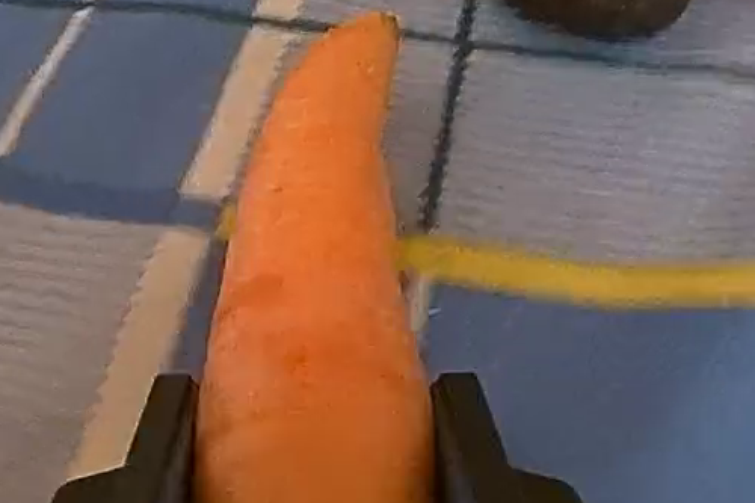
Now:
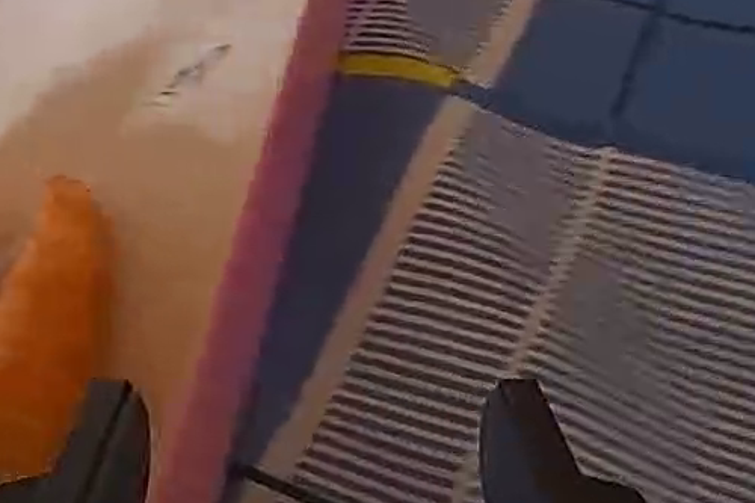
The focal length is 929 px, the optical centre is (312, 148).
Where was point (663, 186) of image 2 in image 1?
out of view
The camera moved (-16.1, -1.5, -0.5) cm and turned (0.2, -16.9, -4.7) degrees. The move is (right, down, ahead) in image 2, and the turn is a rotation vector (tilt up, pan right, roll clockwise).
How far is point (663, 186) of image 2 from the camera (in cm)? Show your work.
Match in image 1: out of view, so can't triangulate
Depth ≈ 20.1 cm
